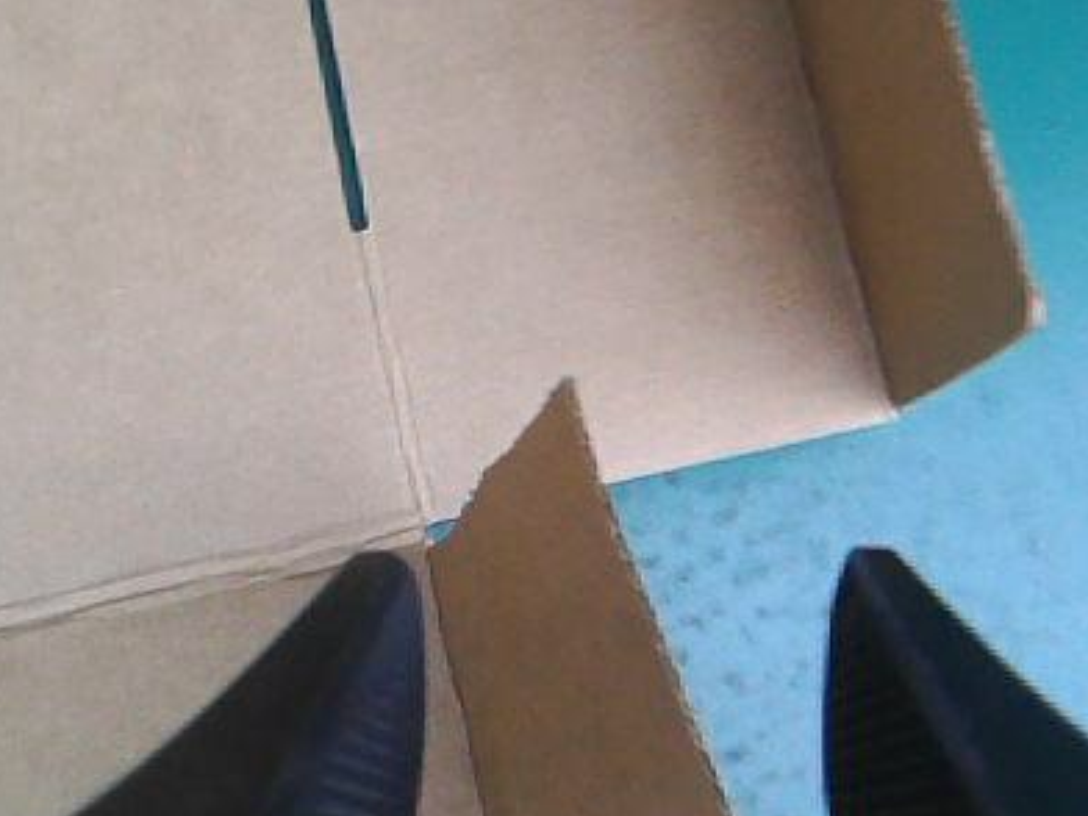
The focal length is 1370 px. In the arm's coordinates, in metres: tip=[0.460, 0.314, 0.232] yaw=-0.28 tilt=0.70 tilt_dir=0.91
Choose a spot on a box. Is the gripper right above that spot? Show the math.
Box: pixel (245, 90)
Going straight down, the gripper lands at: (374, 660)
Error right in the picture ~ -0.033 m
Error up in the picture ~ 0.111 m
Picture right, in the arm's axes = (cos(yaw), sin(yaw)) = (cos(-0.28), sin(-0.28)) = (0.961, -0.276)
Picture up, in the arm's axes = (-sin(yaw), cos(yaw)) = (0.276, 0.961)
Move = error right * picture right + error up * picture up = -0.033 * (0.961, -0.276) + 0.111 * (0.276, 0.961) = (-0.001, 0.116) m
Goal = tip + move = (0.460, 0.314) + (-0.001, 0.116) = (0.459, 0.430) m
Length of the move = sqrt((-0.001)**2 + 0.116**2) = 0.116 m
Lined up (within 0.02 m)? 0.116 >= 0.02, so no
